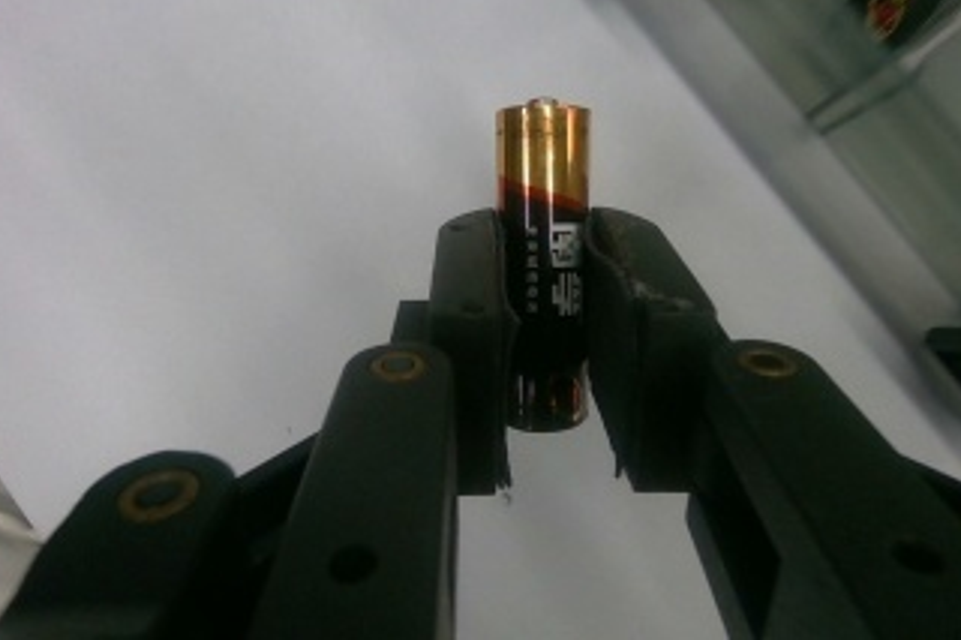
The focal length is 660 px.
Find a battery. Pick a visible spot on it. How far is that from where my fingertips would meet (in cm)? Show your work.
Where the fingertips would meet: pixel (546, 317), depth ≈ 11.2 cm
Battery: pixel (542, 127), depth ≈ 8.5 cm
Forward = object depth - fingertip depth = 8.5 - 11.2 = -2.7 cm
Right of the fingertips ≈ -0.3 cm
Down from the fingertips ≈ -2.6 cm
Straight-line distance = √(forward² + right² + down²) = √((-2.7)² + (-0.3)² + (-2.6)²) = 3.8 cm
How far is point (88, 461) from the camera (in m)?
0.16
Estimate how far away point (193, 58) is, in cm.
15.1
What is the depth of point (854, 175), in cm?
12.9
